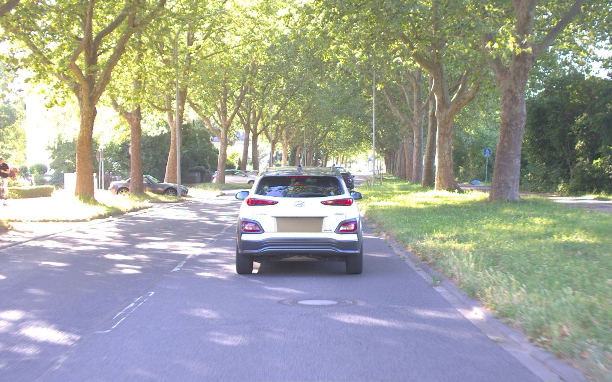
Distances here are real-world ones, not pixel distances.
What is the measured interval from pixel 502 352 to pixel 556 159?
47.9 m

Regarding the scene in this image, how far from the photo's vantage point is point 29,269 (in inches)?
646

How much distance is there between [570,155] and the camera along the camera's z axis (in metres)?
52.6

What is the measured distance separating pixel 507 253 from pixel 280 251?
12.2ft

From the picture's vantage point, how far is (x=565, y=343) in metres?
9.11

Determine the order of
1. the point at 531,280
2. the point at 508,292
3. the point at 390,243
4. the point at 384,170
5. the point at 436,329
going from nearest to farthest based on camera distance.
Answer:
1. the point at 436,329
2. the point at 508,292
3. the point at 531,280
4. the point at 390,243
5. the point at 384,170

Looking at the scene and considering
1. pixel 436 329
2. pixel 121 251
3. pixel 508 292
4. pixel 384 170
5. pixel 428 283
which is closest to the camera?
pixel 436 329

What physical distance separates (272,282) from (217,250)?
5.65m

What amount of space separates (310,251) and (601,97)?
120ft

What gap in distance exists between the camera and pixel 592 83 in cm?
4811

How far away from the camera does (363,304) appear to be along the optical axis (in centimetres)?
1249

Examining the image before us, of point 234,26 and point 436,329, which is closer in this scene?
point 436,329

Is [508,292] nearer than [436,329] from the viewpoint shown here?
No

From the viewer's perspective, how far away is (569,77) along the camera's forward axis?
2151 inches

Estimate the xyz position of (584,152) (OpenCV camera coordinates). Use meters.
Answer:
(13.60, -1.70, 52.96)

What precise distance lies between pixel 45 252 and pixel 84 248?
47.8 inches

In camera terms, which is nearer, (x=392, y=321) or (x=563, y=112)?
(x=392, y=321)

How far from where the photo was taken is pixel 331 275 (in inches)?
612

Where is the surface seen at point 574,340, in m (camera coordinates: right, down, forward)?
(2.26, 1.27, 9.11)

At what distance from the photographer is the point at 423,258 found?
18170mm

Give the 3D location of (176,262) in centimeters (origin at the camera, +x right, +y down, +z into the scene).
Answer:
(-207, 122, 1780)

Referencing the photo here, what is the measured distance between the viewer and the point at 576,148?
52.6 m

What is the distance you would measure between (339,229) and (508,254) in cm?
294
